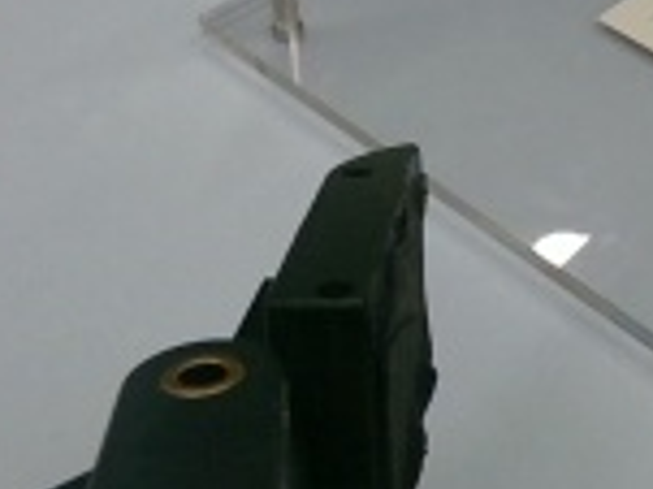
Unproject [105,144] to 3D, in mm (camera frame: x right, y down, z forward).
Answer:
(-45, -21, 212)

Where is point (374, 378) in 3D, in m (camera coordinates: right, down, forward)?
(0.004, 0.011, 0.080)

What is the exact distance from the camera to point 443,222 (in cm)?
18.9

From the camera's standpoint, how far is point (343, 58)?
227mm

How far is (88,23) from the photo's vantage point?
0.794 feet

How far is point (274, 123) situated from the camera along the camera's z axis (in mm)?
213

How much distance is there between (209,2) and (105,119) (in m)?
0.046

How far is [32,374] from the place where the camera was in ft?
0.571

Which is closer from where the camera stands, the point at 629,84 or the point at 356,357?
the point at 356,357

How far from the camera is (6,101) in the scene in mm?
224

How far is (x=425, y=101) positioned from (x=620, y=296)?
0.068 m

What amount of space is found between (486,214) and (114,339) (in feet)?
0.244

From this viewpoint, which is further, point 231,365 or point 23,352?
point 23,352

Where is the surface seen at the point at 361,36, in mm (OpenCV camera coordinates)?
(9, -51, 232)

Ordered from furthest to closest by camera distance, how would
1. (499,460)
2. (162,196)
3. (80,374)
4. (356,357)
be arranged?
(162,196) → (80,374) → (499,460) → (356,357)

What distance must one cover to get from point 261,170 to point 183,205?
0.057 feet

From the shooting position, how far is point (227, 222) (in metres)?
0.194

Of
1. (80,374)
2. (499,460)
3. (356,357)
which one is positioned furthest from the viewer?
(80,374)

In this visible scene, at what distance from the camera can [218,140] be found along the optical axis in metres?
0.211

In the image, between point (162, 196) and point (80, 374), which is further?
point (162, 196)

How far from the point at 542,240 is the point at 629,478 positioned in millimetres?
54

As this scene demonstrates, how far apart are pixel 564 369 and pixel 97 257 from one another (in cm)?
9.2

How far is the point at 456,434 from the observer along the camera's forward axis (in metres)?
0.157
